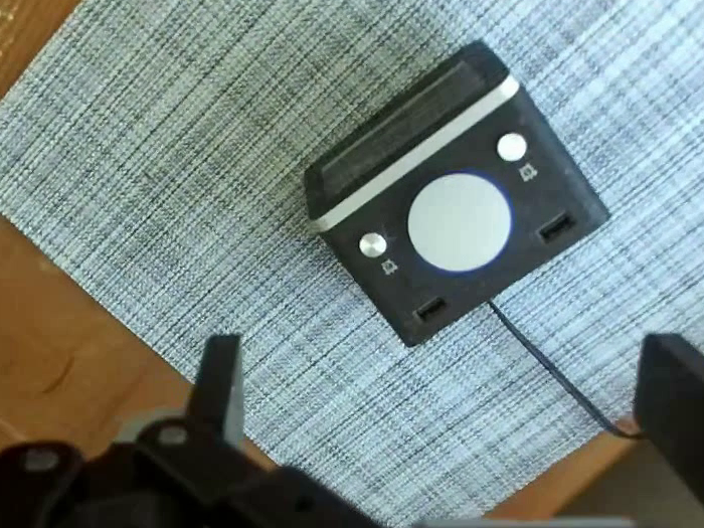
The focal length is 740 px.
Estimate depth: the table @ (27, 333). (in centimeters) I'd say 39.9 cm.
What's the depth to the surface at (71, 90)? (in centimeters) Approximately 35.2 cm.
Is the camera more than 80 cm away from the surface at (288, 356)? no
Distance from the table @ (27, 333) to the surface at (178, 136)? (in centimeters) My estimate is 14.5 cm.
